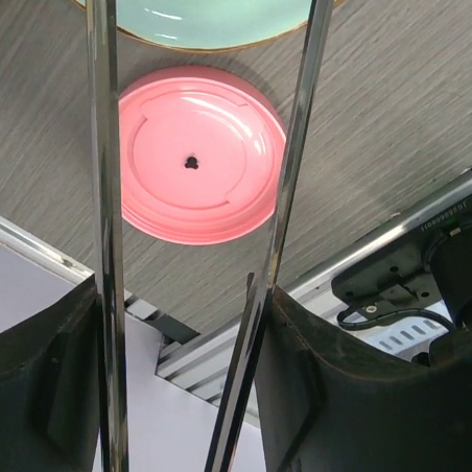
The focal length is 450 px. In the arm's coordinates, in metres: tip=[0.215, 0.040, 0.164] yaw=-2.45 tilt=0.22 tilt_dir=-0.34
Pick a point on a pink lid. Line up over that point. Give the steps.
Pink lid: pixel (202, 131)
Where the gripper would land: (212, 99)
Error right in the image ≈ -0.006 m
Error up in the image ≈ -0.023 m
Image right, in the arm's axes = (cos(yaw), sin(yaw)) = (cos(-2.45), sin(-2.45)) = (-0.770, -0.638)
Image up, in the arm's axes = (-sin(yaw), cos(yaw)) = (0.638, -0.770)
Move = error right × image right + error up × image up = -0.006 × (-0.770, -0.638) + (-0.023) × (0.638, -0.770) = (-0.010, 0.022) m
New position = tip + move = (0.215, 0.040) + (-0.010, 0.022) = (0.205, 0.062) m
Distance to move = √((-0.010)² + 0.022²) = 0.024 m
Lined up before the move (within 0.02 m)? 0.024 ≥ 0.02, so no
